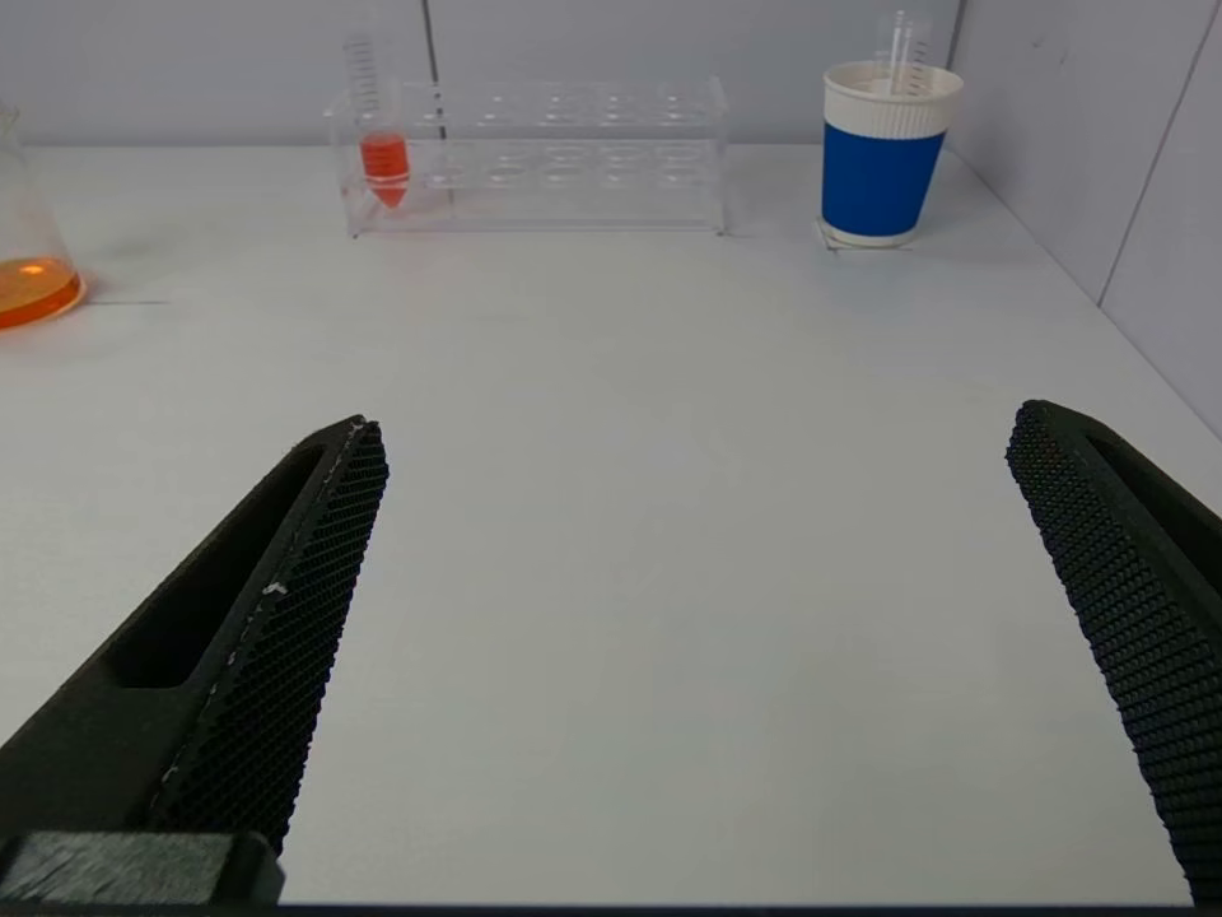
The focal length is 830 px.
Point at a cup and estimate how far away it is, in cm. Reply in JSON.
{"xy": [885, 112], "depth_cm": 44.5}
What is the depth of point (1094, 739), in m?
0.242
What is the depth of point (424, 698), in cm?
25.4
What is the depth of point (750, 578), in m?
0.293
